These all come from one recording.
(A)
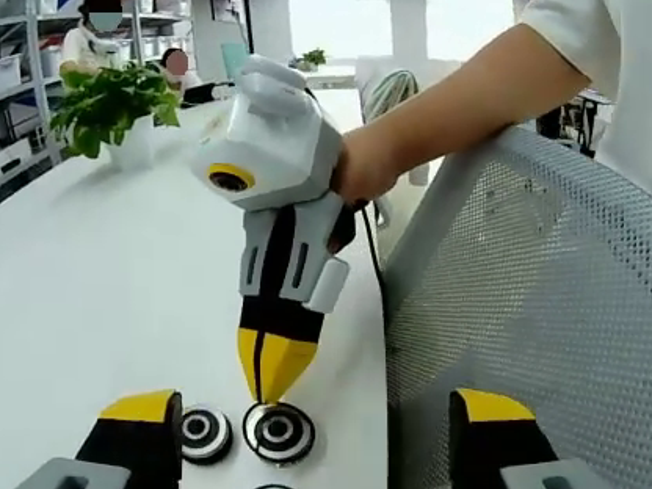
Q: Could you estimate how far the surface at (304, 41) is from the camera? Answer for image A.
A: Approximately 494.5 centimeters.
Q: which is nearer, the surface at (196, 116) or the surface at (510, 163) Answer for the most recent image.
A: The surface at (510, 163) is closer.
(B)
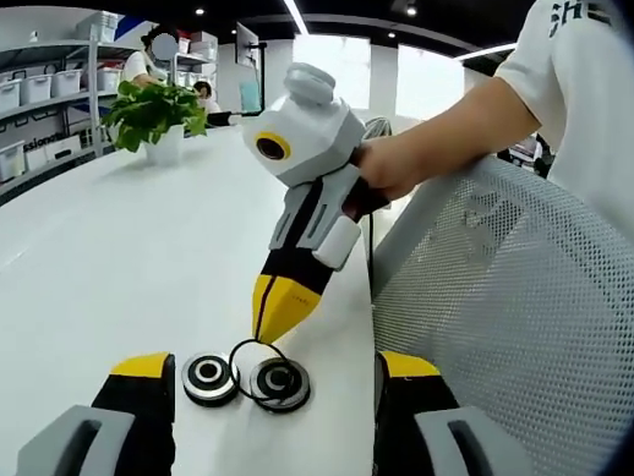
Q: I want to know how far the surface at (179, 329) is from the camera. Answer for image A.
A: I'd say 28.7 centimeters.
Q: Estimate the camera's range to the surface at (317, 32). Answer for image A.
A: It's about 485.6 centimeters away.
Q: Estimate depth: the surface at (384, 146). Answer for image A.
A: About 23.0 centimeters from the camera.
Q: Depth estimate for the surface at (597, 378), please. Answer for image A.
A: It's 12.3 centimeters away.
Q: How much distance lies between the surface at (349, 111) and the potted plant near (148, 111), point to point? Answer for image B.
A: Around 73.3 centimeters, point to point.
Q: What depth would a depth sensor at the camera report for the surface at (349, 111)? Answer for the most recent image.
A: Around 17.5 centimeters.
